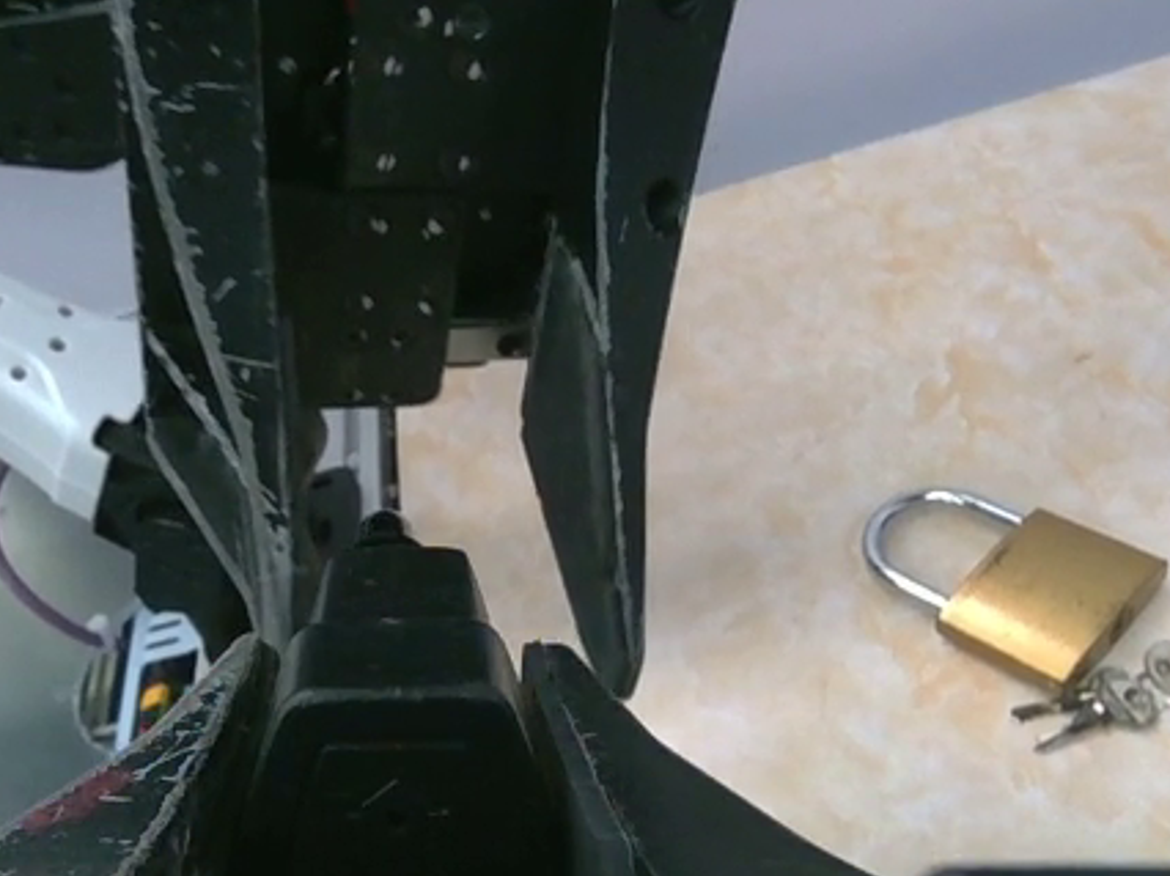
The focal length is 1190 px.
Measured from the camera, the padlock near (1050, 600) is 17 inches away.
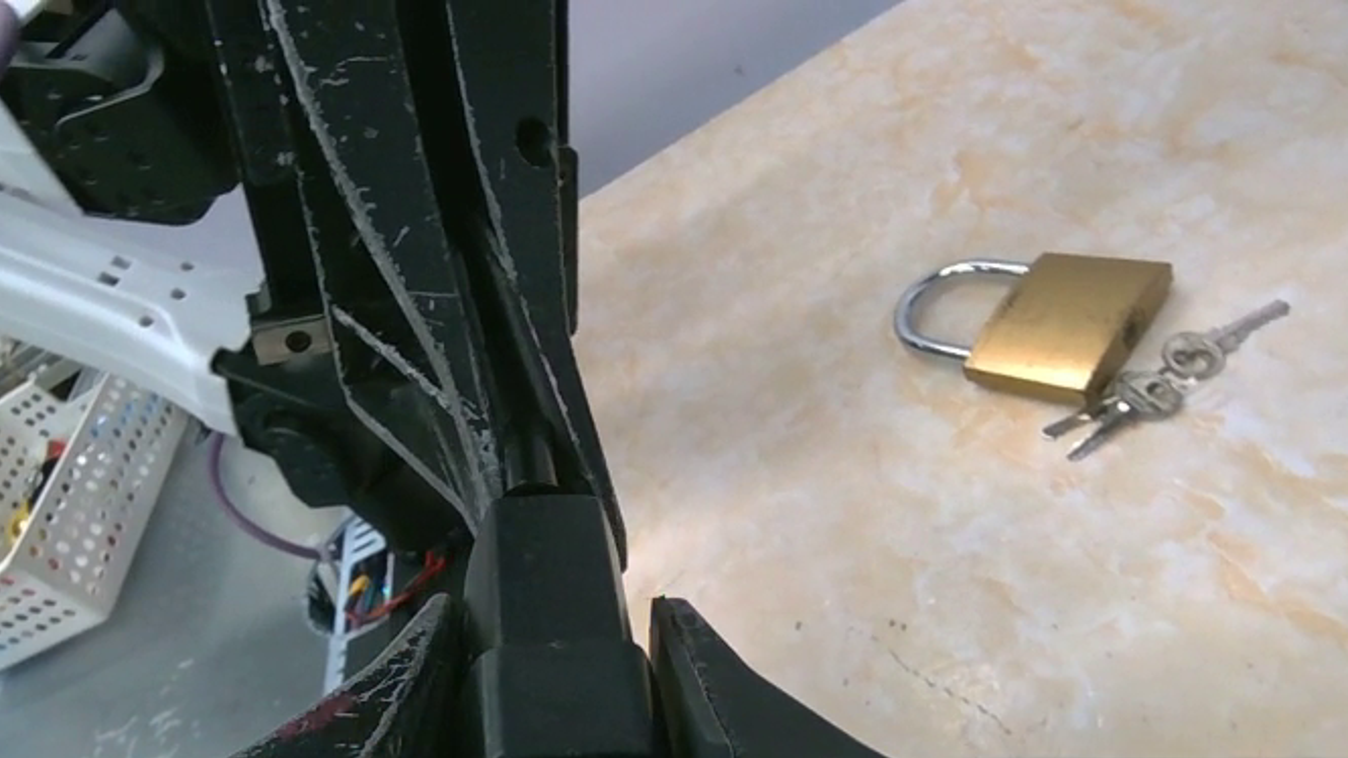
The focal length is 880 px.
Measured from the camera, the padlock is 13 inches away.
